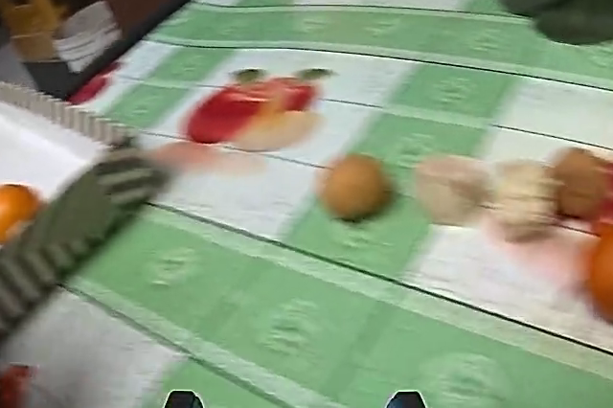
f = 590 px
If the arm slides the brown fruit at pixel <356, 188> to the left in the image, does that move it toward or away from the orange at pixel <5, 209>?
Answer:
toward
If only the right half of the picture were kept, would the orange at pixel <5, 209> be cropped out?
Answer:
yes
